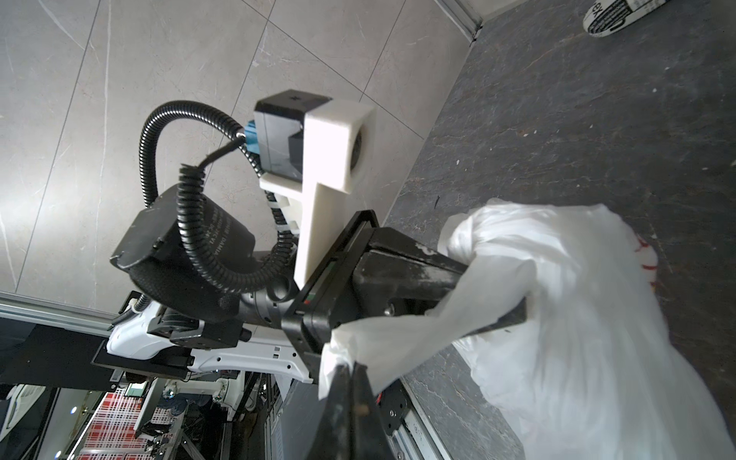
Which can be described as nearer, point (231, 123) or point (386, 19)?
point (231, 123)

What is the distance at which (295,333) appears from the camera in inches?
4.99

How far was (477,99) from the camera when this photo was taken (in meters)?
0.54

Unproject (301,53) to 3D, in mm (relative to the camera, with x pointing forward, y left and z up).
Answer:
(572, 119, 366)

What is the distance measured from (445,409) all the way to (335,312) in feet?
1.15

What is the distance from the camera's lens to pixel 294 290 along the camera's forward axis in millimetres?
158

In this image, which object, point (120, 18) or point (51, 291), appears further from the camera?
point (51, 291)

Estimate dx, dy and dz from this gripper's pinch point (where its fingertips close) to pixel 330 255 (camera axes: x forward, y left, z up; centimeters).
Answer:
(5.3, 1.5, 3.7)

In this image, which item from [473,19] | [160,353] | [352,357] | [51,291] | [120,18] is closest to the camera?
[352,357]

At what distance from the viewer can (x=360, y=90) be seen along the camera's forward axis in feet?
2.09

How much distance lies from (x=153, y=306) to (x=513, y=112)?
579mm

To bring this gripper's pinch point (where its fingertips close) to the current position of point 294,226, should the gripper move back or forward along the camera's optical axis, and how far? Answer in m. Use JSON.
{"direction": "forward", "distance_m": 0.049}

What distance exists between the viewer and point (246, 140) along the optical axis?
0.12m

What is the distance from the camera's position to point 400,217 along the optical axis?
2.071 ft

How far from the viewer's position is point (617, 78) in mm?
327

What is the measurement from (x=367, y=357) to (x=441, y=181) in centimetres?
50.5

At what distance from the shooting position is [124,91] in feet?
1.62

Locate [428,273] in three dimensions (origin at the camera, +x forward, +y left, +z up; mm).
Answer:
(133, -38, -21)

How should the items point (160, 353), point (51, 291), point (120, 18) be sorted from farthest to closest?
point (51, 291), point (120, 18), point (160, 353)

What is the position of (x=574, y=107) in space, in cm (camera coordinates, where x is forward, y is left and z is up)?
(36.2, -30.9, 16.1)

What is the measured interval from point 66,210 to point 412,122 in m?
0.80

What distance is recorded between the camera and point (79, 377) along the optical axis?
0.60 meters

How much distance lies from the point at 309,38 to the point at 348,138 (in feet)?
1.98

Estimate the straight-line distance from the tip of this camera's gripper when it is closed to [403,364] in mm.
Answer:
22

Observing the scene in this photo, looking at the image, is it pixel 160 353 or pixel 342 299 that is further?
pixel 160 353

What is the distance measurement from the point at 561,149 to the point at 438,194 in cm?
21.8

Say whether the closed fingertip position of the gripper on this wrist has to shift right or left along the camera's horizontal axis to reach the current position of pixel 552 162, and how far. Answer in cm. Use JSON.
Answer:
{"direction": "right", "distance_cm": 27.8}
